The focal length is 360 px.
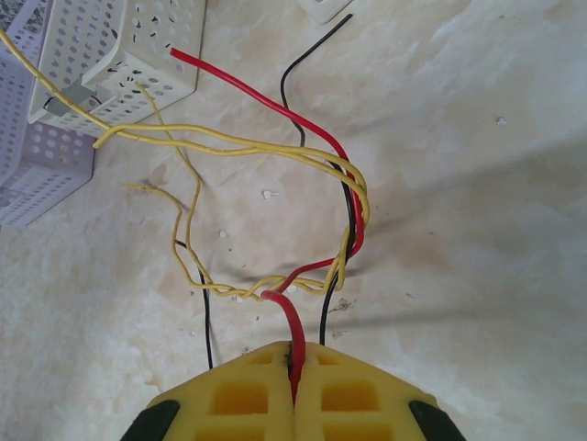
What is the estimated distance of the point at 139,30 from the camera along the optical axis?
0.994 feet

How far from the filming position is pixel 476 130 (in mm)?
184

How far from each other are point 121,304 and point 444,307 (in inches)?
12.04

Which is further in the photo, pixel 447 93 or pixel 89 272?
pixel 89 272

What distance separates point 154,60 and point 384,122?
0.218 meters

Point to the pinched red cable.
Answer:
(292, 322)

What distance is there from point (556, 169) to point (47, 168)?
48.4cm

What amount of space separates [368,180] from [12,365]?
1.843 feet

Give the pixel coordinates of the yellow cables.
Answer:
(229,145)

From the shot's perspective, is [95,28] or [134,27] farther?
[95,28]

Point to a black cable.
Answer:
[283, 86]

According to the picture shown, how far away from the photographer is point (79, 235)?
45.2 cm

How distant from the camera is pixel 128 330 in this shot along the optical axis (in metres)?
0.338

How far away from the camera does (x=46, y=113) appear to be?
1.227ft

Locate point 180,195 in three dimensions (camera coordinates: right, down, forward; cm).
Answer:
(-10.5, -2.7, 33.4)

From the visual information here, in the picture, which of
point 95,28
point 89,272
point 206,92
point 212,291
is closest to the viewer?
point 212,291

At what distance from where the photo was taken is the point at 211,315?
274 millimetres

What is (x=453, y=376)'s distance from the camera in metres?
0.166

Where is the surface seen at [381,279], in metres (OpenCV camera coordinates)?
(0.048, 0.030, 0.198)

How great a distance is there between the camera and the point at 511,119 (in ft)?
0.574
